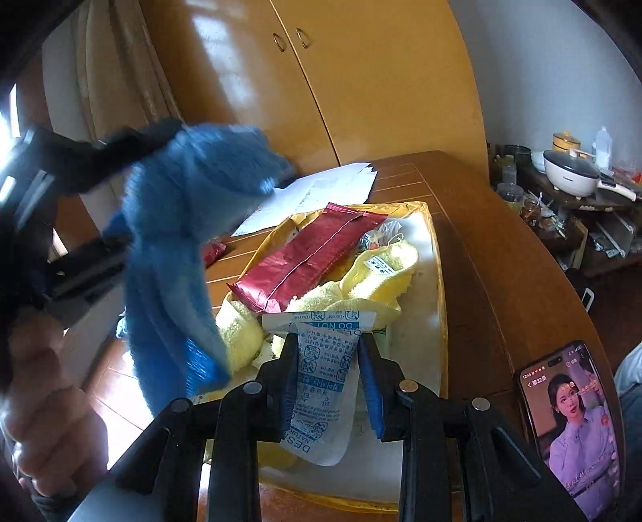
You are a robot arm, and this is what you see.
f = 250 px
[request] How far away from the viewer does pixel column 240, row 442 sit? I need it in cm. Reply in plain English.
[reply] Pixel column 240, row 442 lies at roughly 5.4 centimetres from the camera.
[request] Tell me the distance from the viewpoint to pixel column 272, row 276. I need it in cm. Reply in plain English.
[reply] The estimated depth of pixel column 272, row 276 from the camera is 21.9 centimetres.
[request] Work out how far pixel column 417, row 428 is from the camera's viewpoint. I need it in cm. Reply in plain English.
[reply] The distance between the lens and pixel column 417, row 428 is 6.1 centimetres.
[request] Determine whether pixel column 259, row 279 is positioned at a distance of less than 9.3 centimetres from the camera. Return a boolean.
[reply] false
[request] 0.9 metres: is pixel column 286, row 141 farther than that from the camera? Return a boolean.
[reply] false
